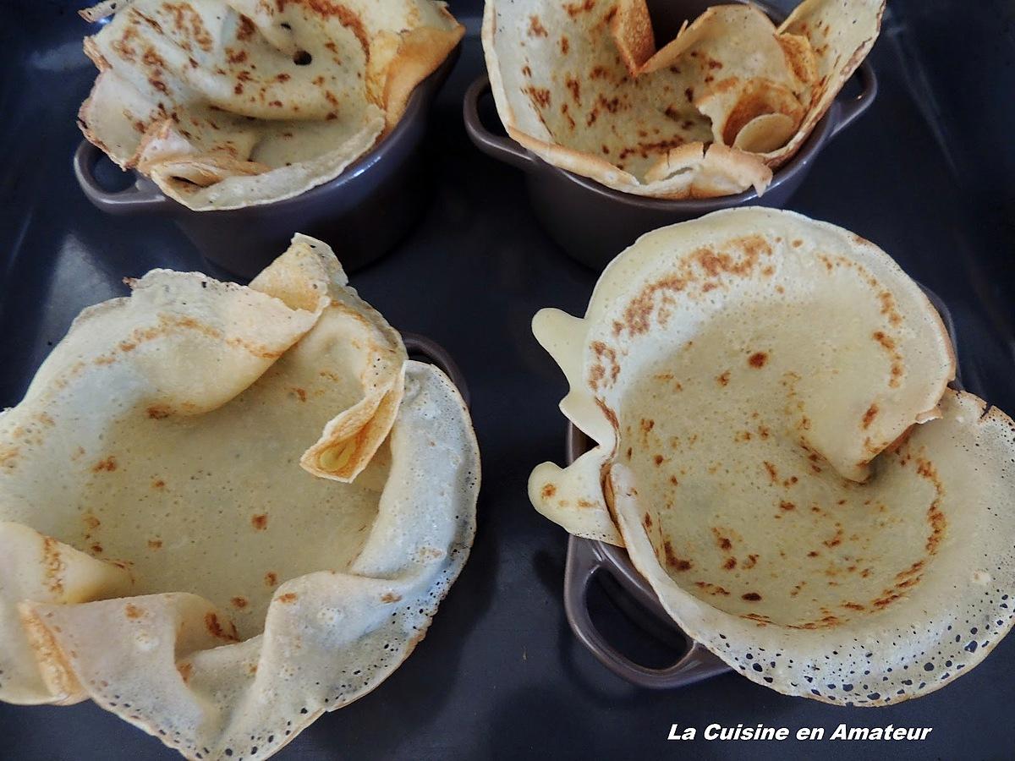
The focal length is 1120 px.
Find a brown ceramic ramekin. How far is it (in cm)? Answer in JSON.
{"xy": [639, 588], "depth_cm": 27.6}
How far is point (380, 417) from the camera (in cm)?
29.3
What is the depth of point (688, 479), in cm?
31.8
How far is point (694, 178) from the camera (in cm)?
31.7
